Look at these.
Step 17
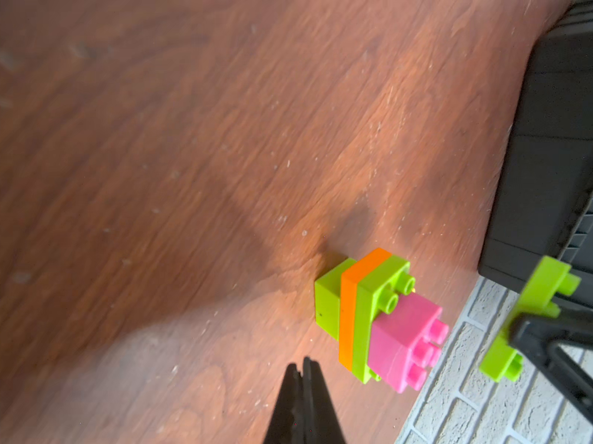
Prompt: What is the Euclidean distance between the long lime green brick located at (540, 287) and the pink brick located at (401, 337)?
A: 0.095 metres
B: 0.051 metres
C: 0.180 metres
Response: A

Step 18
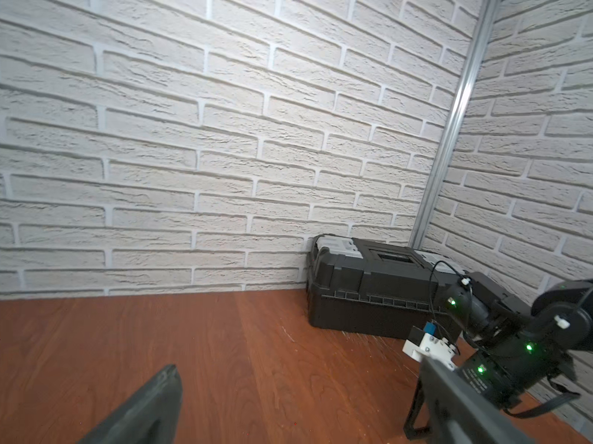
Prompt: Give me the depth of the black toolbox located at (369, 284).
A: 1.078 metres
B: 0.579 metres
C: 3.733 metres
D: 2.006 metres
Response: B

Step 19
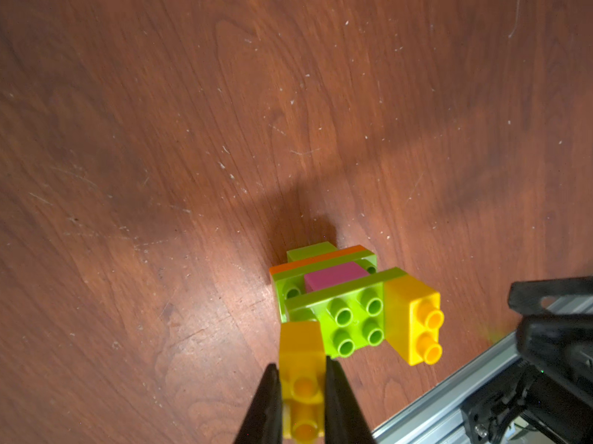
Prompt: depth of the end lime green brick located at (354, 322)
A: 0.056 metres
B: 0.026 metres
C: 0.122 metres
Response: C

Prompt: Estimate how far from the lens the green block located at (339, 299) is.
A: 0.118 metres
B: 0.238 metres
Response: A

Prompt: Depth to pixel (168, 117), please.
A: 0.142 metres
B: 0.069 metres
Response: A

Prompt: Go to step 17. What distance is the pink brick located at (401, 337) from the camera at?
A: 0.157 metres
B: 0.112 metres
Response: B

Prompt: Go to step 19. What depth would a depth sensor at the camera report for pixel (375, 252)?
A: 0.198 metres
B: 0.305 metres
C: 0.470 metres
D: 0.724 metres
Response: A

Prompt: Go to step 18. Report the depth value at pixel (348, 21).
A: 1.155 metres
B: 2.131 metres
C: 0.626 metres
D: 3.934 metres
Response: C

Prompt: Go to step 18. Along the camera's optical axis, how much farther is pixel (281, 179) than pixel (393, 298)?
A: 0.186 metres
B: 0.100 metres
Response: B

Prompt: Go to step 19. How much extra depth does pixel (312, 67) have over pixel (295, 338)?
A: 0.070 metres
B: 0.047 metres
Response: A

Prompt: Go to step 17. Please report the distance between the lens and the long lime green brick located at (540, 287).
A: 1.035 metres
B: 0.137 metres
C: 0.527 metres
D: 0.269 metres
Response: B

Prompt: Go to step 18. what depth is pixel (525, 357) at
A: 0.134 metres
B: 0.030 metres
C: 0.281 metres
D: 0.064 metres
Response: C

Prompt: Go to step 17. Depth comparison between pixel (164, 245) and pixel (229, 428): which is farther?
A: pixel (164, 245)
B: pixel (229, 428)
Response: B

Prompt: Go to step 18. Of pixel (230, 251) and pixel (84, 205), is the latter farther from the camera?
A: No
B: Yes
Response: A

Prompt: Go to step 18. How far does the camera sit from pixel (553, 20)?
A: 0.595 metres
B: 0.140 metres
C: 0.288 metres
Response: A

